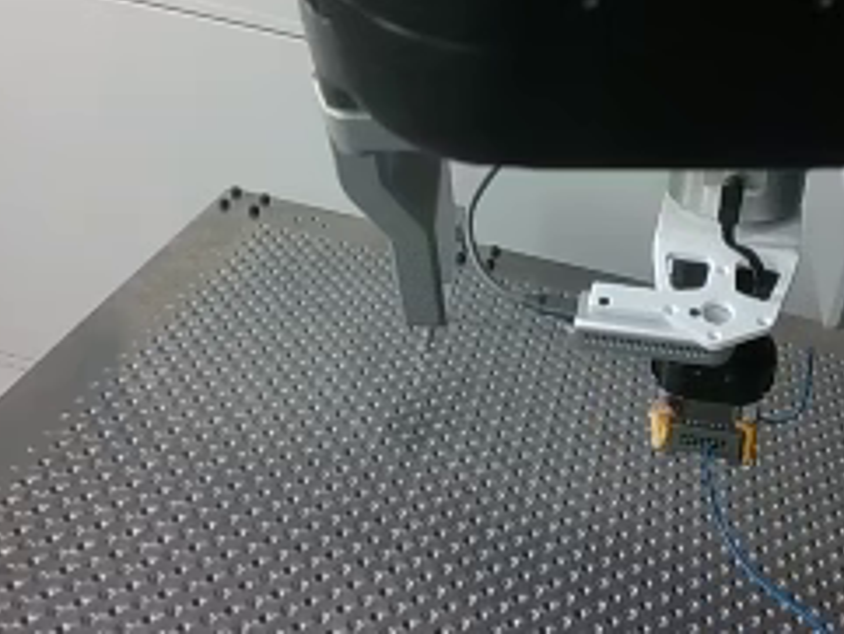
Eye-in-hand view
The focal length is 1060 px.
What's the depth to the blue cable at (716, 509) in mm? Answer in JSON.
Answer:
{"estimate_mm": 776}
